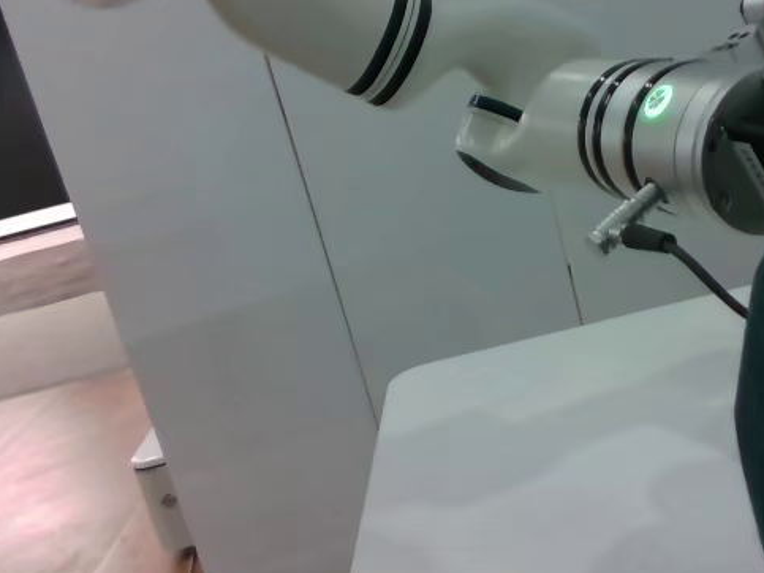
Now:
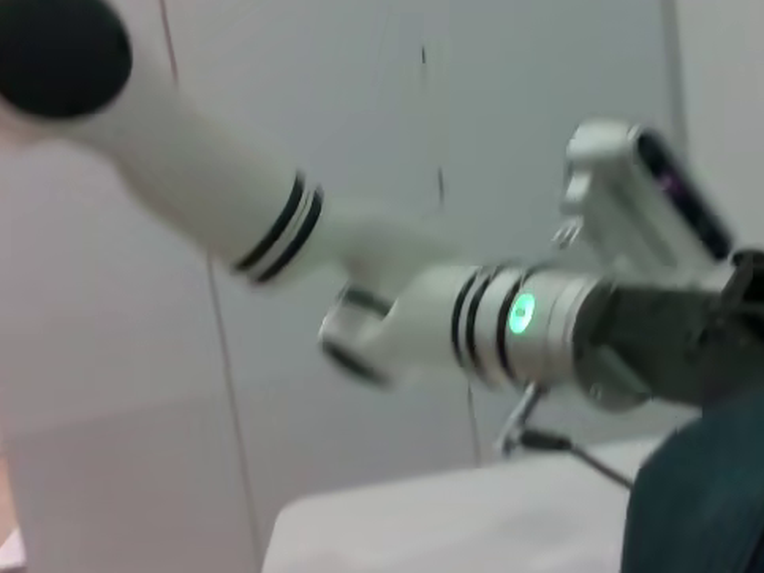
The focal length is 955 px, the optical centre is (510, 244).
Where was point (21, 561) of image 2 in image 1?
[160, 457]
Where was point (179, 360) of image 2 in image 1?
[279, 255]
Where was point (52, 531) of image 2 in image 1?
[184, 426]
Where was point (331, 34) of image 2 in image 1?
out of view
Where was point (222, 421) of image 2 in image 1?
[328, 310]
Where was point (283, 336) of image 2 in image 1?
[375, 222]
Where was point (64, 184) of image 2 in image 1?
[143, 93]
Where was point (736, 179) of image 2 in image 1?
out of view
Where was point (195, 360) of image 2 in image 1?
[294, 253]
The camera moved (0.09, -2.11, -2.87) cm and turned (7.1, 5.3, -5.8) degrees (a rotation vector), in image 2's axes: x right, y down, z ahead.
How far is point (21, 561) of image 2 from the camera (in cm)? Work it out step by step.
Match in image 1: (160, 457)
Lens distortion: small
Corrected for the turn = (160, 457) rotated by (-7.1, -5.3, 5.8) degrees = (14, 552)
Disparity in y = 552 - 561 = -9 px, too small to triangulate
Depth ≈ 152.2 cm
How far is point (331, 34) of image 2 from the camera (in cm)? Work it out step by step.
Match in image 1: out of view, so can't triangulate
Depth ≈ 140.9 cm
